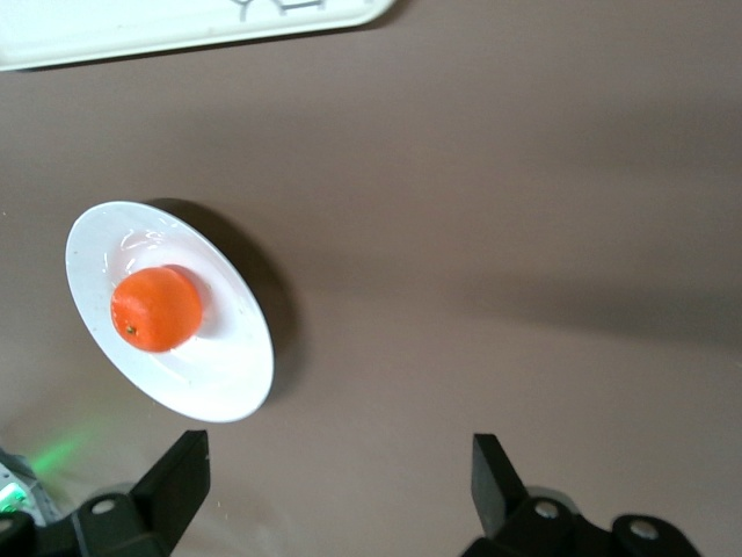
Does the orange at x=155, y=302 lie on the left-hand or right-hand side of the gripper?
Left.
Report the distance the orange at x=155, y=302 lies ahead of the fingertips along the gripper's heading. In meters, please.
Around 0.205m.
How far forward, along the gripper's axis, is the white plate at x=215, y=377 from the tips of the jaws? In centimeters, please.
Around 26.9cm.
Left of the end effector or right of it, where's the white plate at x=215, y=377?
Left.
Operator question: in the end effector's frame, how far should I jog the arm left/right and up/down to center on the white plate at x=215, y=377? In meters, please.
0.142m to the left, 0.067m down.
